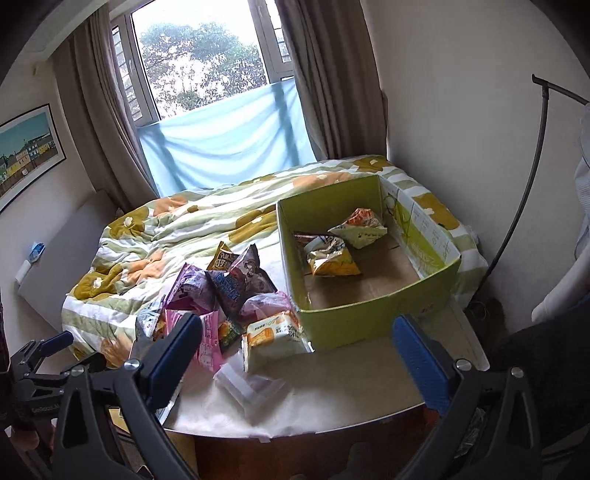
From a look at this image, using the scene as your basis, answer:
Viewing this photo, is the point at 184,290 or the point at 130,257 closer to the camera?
the point at 184,290

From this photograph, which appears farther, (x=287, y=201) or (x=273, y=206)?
(x=273, y=206)

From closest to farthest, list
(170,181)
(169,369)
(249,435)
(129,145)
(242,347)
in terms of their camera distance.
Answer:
(169,369) → (249,435) → (242,347) → (129,145) → (170,181)

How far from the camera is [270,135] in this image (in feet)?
4.742

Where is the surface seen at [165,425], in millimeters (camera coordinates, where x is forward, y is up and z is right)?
(265, -316, -235)

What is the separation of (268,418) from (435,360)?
0.295 m

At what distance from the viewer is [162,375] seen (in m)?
0.071

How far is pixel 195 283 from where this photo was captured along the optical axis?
0.411 m

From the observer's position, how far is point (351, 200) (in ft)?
1.653

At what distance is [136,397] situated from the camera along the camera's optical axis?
0.050 m

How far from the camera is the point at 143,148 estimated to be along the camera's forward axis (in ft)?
4.181

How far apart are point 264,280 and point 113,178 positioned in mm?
1596

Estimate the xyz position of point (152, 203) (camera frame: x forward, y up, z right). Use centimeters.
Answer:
(121.5, 30.8, -91.1)

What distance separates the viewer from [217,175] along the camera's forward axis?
1.548m

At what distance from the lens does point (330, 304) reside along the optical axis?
39.9 cm

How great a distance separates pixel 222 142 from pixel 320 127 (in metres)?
0.687

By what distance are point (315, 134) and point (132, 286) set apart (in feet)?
4.513

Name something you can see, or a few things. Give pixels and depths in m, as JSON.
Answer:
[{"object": "orange-and-white bag", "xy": [360, 229], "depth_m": 0.422}, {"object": "yellow bag", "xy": [332, 260], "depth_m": 0.392}, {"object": "bed", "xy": [177, 229], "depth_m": 1.063}, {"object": "box", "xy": [372, 325], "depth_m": 0.291}]
